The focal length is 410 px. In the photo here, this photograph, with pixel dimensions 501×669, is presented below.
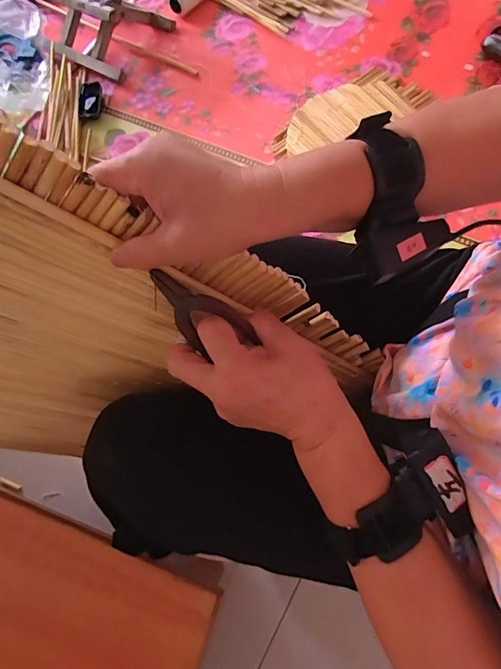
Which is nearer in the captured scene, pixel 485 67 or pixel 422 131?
pixel 422 131

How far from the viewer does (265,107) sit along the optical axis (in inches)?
37.85

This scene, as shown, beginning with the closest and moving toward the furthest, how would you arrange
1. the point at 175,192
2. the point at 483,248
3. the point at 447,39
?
the point at 175,192 → the point at 483,248 → the point at 447,39

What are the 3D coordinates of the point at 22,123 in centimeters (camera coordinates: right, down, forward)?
(-53.4, -49.8, 95.7)

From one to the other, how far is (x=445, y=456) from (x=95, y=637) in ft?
1.375

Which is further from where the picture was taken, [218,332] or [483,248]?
[483,248]

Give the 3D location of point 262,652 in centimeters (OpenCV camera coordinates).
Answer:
(2.2, 51.8, 68.7)

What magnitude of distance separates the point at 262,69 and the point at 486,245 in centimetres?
83.2

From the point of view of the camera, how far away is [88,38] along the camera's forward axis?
1.050m

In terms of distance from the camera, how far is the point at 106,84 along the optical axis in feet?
3.264

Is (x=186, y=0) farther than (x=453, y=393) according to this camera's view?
Yes

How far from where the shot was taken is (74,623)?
17.96 inches

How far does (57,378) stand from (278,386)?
259mm

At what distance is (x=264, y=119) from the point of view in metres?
0.938

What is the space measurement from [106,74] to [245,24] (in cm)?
38.2

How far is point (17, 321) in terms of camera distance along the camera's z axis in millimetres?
333

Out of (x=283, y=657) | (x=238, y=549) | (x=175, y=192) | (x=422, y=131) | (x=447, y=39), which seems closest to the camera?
(x=175, y=192)

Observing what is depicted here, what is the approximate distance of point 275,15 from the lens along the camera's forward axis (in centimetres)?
102.1

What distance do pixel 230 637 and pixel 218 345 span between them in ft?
2.114

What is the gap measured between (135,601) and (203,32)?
1200 mm

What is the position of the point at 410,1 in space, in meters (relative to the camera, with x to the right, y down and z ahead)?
(0.417, -0.869, 1.013)

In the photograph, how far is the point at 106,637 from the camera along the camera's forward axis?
45.2 centimetres

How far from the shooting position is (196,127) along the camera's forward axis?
961 millimetres
